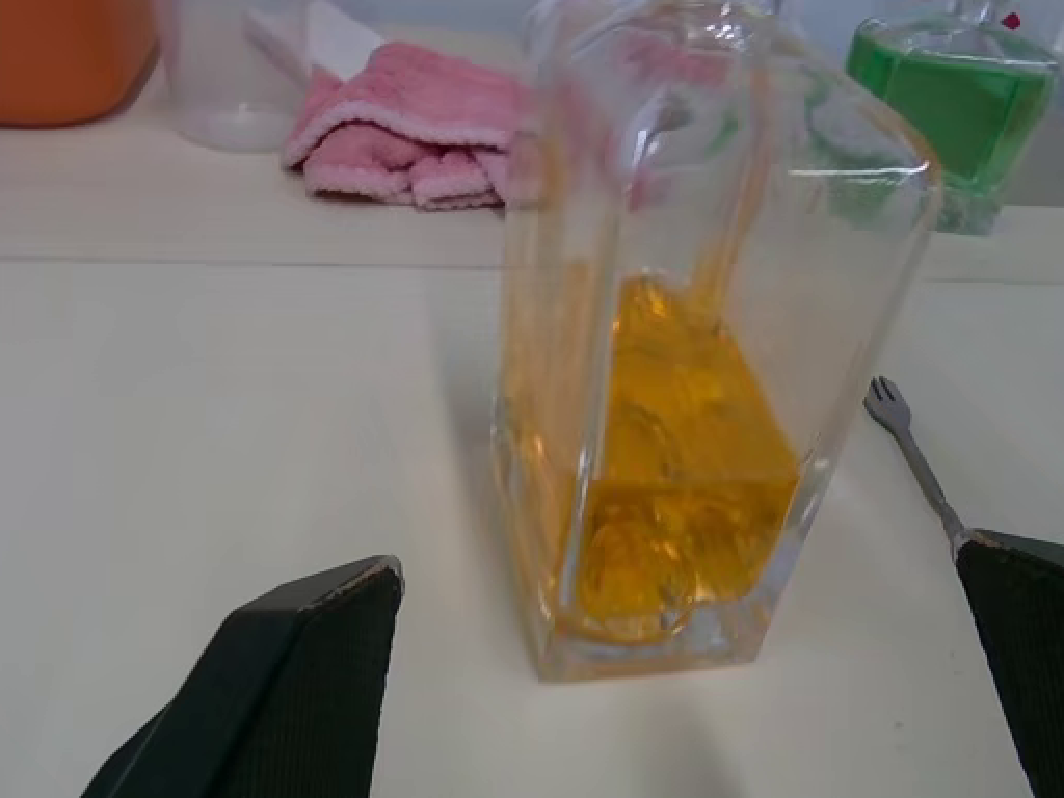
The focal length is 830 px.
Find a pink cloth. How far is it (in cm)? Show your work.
Pixel: (418, 127)
Edge pixels: (304, 107), (508, 146)
Size in pixels = sqrt((508 - 304)^2 + (146 - 107)^2) = 208 px
Physical size ≈ 9.8 cm
Depth = focal length * physical size / size in pixels = 830 * 9.8 / 208 = 39.1 cm
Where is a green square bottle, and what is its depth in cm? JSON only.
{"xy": [971, 82], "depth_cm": 39.4}
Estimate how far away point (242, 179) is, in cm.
38.2
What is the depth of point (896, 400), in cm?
28.7
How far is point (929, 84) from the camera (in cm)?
39.5
